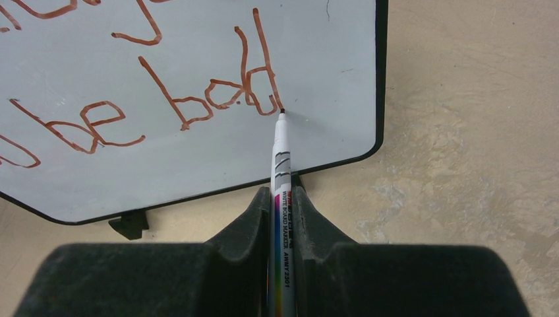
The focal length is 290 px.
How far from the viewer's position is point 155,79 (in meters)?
0.16

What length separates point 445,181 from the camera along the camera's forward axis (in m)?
0.26

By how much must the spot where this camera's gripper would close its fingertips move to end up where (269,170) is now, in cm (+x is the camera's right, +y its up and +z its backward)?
(-1.1, 0.9, -8.5)

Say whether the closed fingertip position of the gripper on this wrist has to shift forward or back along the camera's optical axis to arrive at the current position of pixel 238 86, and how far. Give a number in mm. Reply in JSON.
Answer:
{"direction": "forward", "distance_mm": 19}

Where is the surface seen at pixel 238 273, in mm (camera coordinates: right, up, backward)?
(-8, -18, -47)

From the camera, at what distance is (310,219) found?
9.8cm

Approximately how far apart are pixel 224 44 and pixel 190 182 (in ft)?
0.41

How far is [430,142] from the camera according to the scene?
0.26 meters

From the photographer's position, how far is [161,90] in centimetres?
16.5

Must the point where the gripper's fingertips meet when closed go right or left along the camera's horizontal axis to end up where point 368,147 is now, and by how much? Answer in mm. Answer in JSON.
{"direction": "right", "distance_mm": 67}

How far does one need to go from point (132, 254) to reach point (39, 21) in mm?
155

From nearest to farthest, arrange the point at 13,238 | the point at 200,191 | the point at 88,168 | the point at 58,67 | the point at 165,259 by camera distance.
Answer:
the point at 165,259 → the point at 58,67 → the point at 88,168 → the point at 200,191 → the point at 13,238

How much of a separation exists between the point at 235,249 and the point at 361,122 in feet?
0.51

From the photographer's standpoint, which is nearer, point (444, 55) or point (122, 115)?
point (122, 115)

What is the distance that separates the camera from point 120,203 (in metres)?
0.25

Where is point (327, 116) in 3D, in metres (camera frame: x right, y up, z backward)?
(0.029, 0.032, -0.194)

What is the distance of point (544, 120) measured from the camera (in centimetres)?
25.2

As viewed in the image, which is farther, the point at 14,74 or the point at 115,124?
the point at 115,124

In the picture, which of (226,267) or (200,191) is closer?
(226,267)

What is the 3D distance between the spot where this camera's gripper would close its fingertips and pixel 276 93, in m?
0.06

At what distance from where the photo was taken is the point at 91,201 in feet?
0.79

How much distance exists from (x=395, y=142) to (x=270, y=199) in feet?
0.58

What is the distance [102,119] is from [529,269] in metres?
0.36

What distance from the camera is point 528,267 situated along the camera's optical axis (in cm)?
24.8

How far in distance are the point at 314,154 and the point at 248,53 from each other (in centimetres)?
9.8

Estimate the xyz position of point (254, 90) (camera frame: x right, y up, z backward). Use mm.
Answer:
(-18, 43, -172)

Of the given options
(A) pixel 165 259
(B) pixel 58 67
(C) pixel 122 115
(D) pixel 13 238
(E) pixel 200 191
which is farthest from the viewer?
(D) pixel 13 238
